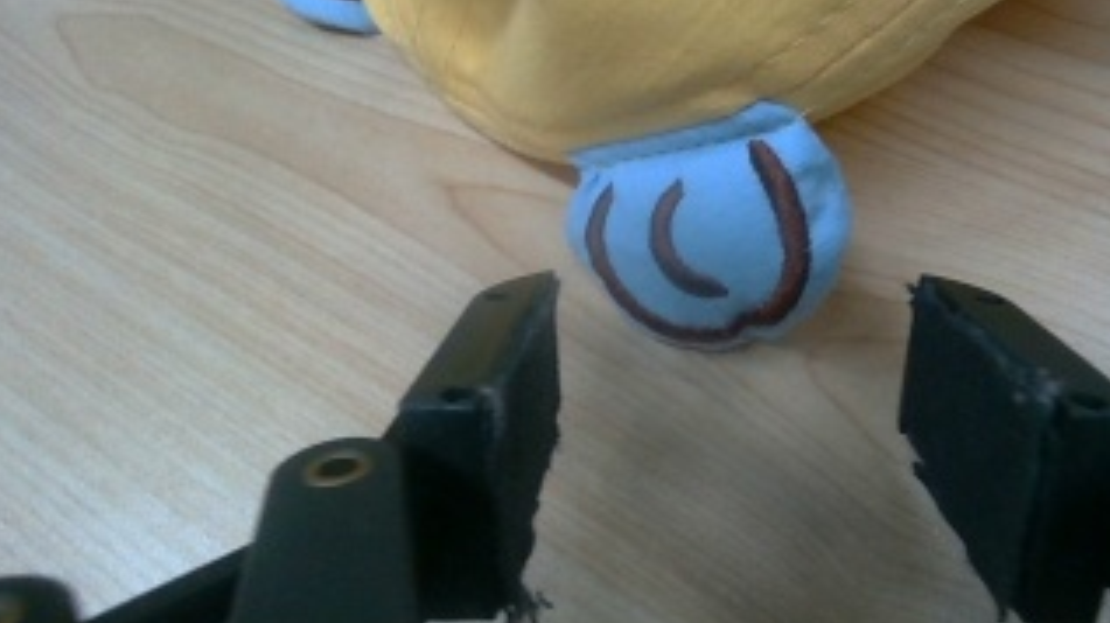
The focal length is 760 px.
### How wide should I open the fingers to get around the small light-blue ear seen at (705,222)? In cm, please. No need to be exact.
4 centimetres

### What distance separates the yellow cloth from the camera? In cm, please. No need to be exact.
9 centimetres

